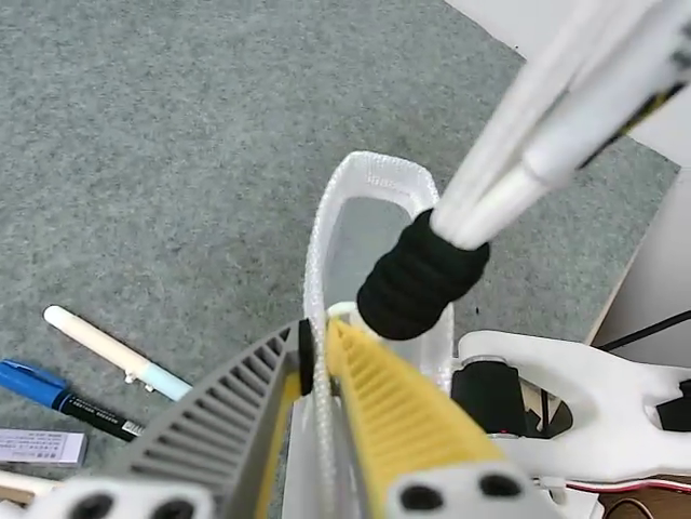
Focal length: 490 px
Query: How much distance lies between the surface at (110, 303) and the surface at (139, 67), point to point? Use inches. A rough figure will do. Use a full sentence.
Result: The real-world distance between the surface at (110, 303) and the surface at (139, 67) is approximately 8 in.
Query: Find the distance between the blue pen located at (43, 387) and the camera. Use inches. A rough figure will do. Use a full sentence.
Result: In camera coordinates, the blue pen located at (43, 387) has a depth of 11 in.
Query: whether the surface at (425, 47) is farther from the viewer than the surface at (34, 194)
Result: yes
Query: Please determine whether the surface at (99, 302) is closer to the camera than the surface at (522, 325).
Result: yes
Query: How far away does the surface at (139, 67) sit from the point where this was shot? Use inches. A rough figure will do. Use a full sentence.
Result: From the viewpoint of this photo, the surface at (139, 67) is 16 in away.
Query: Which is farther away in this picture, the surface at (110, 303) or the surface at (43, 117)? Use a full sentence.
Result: As for the surface at (110, 303) and the surface at (43, 117), the farther away is the surface at (43, 117).
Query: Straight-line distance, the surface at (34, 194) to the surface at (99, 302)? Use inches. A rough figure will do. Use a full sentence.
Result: The Euclidean distance from the surface at (34, 194) to the surface at (99, 302) measures 4 in.
